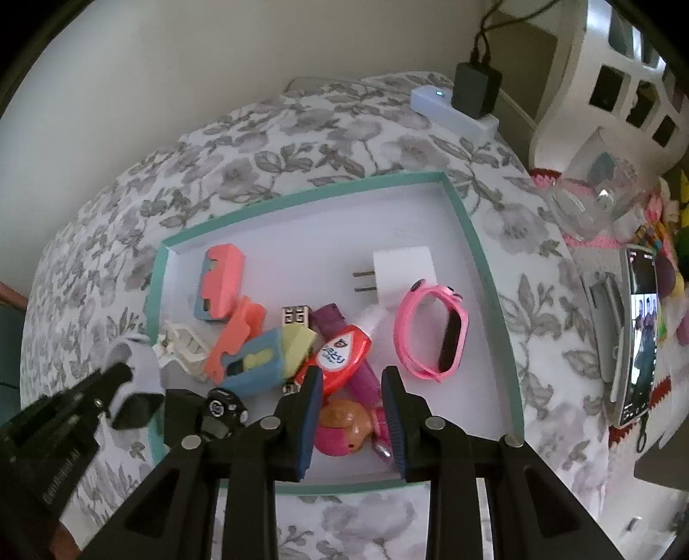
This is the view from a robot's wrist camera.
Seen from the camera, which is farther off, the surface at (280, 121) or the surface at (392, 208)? the surface at (280, 121)
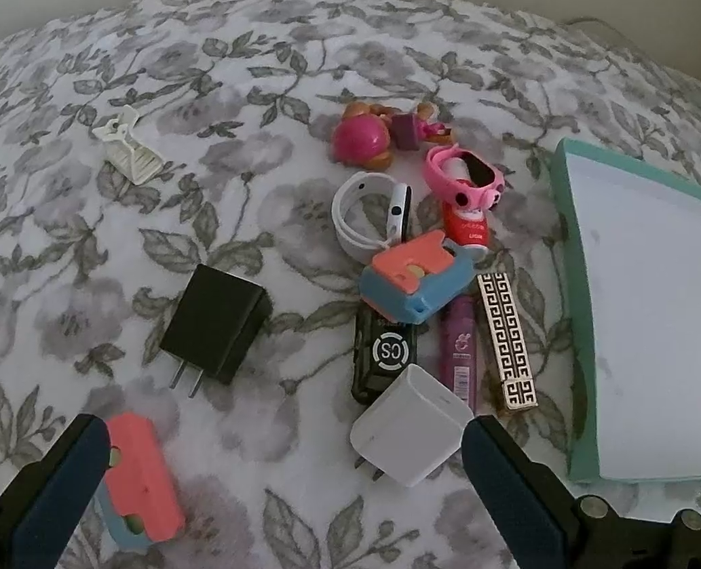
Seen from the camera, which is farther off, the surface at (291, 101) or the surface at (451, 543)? the surface at (291, 101)
